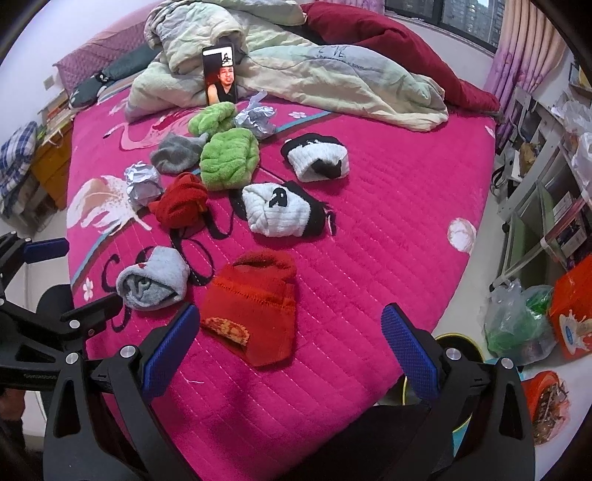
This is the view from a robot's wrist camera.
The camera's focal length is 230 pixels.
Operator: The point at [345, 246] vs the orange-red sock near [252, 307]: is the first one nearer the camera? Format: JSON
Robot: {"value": false}
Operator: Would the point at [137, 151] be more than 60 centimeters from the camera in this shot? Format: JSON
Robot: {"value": false}
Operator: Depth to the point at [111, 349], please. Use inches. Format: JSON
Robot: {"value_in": 6.5}
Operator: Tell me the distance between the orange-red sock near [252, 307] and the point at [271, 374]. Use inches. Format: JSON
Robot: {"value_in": 2.5}
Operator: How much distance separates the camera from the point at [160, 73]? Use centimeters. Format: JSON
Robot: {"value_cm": 37.3}
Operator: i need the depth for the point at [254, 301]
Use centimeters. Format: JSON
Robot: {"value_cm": 14.9}
